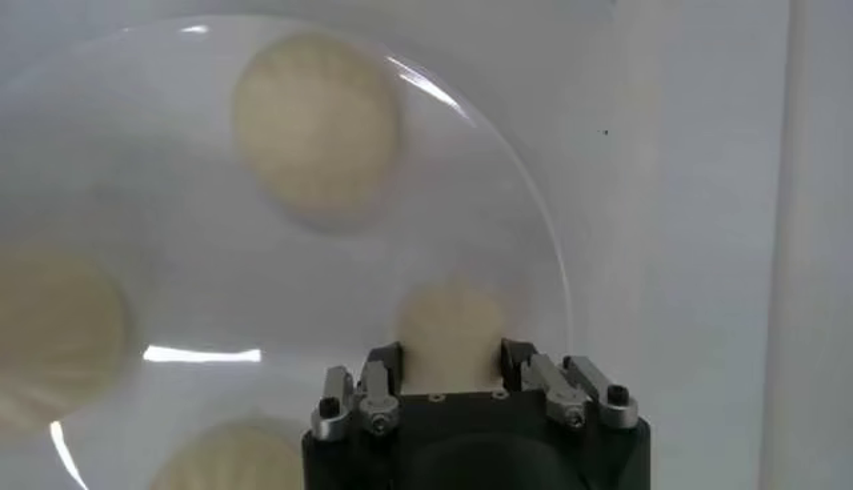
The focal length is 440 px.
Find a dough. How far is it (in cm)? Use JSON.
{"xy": [315, 103], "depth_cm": 21.8}
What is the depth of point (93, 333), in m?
0.197
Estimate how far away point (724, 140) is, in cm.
31.7
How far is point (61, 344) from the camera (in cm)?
19.1
